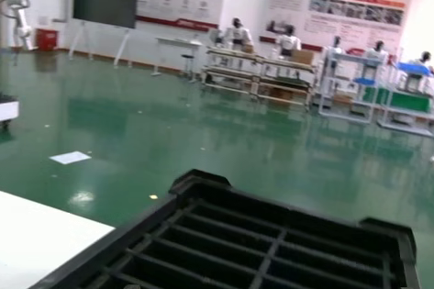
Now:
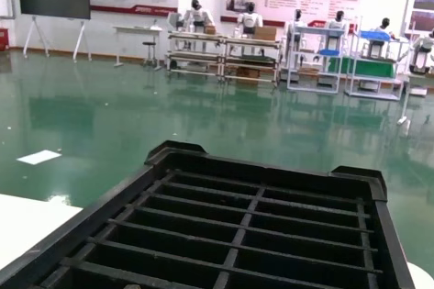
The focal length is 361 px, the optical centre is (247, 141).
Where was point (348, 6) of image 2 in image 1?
[388, 37]
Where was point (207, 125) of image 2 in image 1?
[235, 142]
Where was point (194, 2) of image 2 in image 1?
[236, 20]
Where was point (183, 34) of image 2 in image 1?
[221, 50]
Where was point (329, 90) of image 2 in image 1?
[362, 119]
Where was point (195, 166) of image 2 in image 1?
[219, 199]
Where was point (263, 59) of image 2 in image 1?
[298, 82]
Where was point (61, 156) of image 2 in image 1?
[91, 158]
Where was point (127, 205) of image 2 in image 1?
[146, 235]
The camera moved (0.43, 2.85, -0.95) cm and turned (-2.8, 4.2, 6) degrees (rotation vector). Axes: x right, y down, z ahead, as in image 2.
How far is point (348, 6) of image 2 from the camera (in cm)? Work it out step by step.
Match in image 1: (388, 37)
Lens distortion: small
Corrected for the turn = (388, 37) rotated by (2.8, -4.2, -6) degrees = (348, 8)
Disparity in y = 8 - 6 = 2 px, too small to triangulate
Depth by eye ≈ 602.2 cm
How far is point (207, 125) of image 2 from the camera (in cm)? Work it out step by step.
Match in image 1: (235, 142)
Lens distortion: small
Corrected for the turn = (235, 142) rotated by (2.8, -4.2, -6) degrees = (208, 127)
Disparity in y = 127 - 125 = 2 px, too small to triangulate
Depth by eye ≈ 370.3 cm
